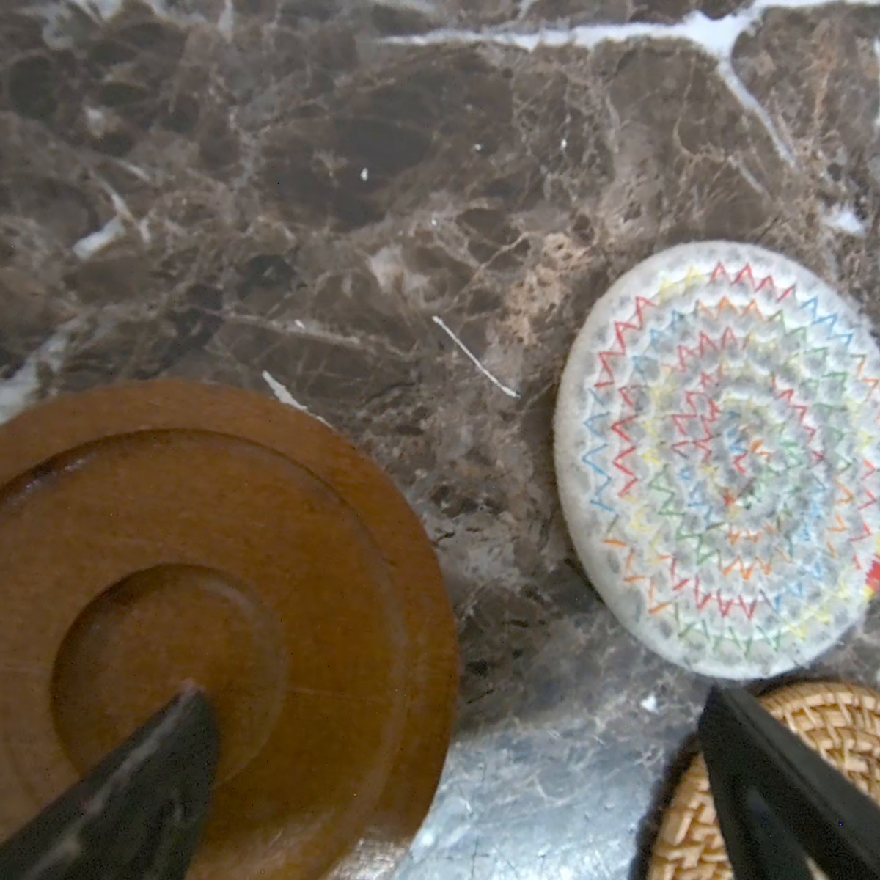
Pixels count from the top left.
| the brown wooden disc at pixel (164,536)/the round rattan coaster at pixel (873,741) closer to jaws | The brown wooden disc. |
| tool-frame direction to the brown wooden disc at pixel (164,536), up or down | Up. |
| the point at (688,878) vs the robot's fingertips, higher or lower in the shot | Lower. |
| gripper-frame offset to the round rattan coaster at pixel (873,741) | Right by 0.111 m, then down by 0.037 m, then forward by 0.021 m. |
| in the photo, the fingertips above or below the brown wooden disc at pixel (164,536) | Below. |
